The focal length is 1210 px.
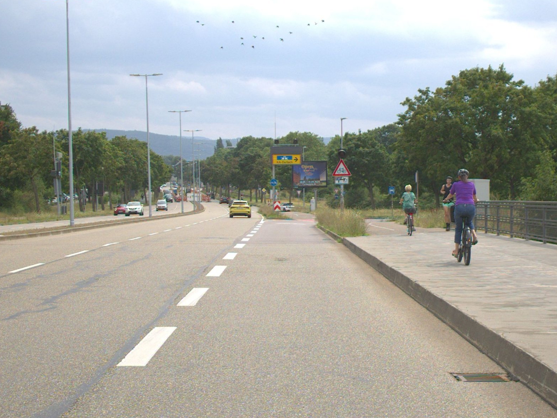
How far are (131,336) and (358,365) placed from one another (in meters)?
2.93

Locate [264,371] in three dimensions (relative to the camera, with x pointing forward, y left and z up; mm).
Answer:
(10568, 124, -1406)

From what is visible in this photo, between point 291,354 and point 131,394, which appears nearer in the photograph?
point 131,394

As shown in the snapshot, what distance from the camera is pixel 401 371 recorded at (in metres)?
10.7

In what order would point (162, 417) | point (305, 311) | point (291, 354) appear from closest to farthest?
point (162, 417), point (291, 354), point (305, 311)

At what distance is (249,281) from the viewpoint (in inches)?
825

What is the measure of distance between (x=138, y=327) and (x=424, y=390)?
4998mm

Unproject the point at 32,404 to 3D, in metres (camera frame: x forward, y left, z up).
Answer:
(8.97, 1.82, -1.43)

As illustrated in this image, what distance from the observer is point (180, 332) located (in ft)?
44.3

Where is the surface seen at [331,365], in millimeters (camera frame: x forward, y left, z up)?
(11084, -488, -1420)

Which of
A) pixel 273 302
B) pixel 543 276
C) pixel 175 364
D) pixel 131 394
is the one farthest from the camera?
pixel 543 276

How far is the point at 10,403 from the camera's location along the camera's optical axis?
8.91 metres

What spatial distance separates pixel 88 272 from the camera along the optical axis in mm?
22391

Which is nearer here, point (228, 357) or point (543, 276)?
point (228, 357)

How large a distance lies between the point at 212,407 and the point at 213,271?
47.0 ft

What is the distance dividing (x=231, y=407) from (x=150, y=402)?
23.9 inches

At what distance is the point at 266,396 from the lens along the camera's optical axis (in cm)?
932

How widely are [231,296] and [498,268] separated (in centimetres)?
533

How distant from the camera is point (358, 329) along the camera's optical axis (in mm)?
13857

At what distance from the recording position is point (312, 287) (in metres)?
19.7

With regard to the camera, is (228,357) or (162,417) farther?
(228,357)

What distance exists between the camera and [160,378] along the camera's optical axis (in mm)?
10239

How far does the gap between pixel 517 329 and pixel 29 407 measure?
527 centimetres
